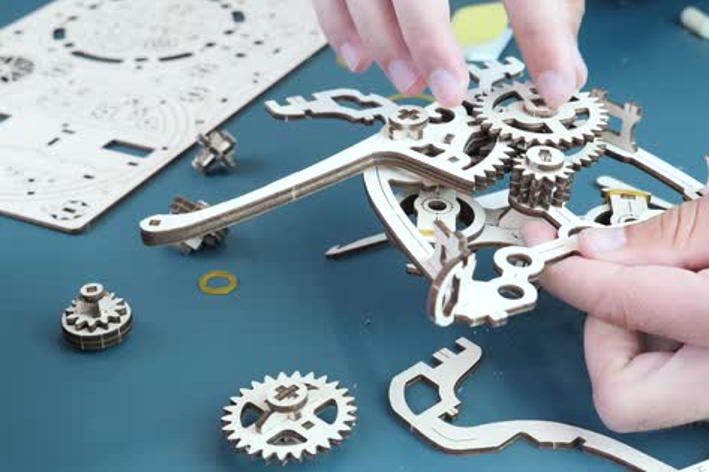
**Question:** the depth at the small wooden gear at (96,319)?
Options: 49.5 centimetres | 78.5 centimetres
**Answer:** 49.5 centimetres

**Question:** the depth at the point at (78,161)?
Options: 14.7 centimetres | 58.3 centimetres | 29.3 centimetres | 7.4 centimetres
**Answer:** 58.3 centimetres

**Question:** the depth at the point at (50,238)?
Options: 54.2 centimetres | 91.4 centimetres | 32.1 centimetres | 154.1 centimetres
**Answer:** 54.2 centimetres

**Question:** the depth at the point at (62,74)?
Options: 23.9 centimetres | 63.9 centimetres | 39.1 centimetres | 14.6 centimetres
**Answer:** 63.9 centimetres

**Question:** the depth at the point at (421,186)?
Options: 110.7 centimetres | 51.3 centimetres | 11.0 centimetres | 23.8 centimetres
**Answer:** 51.3 centimetres

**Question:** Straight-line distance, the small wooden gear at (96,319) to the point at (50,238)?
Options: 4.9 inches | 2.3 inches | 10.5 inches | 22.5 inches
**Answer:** 2.3 inches

